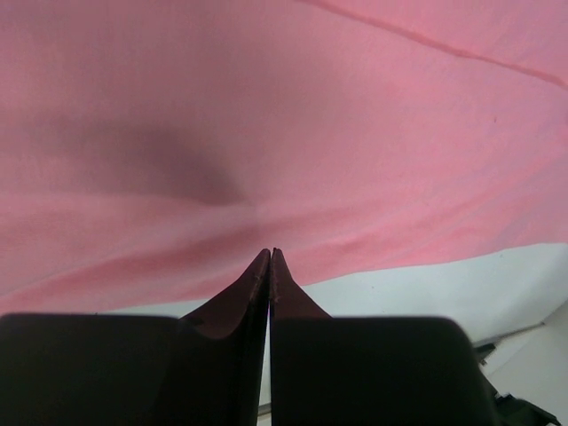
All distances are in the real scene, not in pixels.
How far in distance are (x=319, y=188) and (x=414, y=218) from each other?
0.09 metres

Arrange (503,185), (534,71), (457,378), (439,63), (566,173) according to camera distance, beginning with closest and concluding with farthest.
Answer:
(457,378) → (439,63) → (534,71) → (503,185) → (566,173)

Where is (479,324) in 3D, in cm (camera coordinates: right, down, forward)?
(27.9, 15.4, 49.2)

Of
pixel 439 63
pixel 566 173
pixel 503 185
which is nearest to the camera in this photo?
pixel 439 63

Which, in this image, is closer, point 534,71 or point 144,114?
point 144,114

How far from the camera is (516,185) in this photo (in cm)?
27.4

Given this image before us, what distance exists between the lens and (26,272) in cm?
13.6

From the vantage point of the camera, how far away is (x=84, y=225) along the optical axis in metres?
0.14

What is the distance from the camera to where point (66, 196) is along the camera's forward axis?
12.5cm

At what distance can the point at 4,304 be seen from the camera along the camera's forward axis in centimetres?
14.3

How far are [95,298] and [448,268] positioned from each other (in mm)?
289

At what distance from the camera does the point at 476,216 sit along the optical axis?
0.28 meters

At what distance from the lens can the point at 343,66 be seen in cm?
14.3

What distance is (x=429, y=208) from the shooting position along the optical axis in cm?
23.8

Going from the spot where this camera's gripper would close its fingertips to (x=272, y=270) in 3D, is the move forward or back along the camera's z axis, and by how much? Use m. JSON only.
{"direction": "back", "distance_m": 0.031}

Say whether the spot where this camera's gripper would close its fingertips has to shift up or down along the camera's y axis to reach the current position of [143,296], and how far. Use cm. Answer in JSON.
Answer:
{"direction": "down", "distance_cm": 2.4}

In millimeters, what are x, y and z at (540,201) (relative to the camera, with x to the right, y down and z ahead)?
(232, -14, 312)

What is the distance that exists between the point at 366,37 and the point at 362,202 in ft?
0.30

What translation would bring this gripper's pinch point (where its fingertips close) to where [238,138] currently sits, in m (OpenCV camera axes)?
(-0.012, -0.048, -0.009)

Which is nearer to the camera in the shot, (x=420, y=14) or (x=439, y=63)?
(x=420, y=14)

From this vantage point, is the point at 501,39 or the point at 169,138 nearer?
the point at 169,138

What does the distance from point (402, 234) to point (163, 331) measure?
0.765ft

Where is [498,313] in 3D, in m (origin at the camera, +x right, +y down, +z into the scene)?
(0.312, 0.142, 0.502)

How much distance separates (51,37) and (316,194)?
125 mm

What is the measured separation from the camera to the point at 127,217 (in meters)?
0.14

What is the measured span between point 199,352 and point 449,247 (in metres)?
0.29

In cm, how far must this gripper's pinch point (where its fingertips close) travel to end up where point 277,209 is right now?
3.3
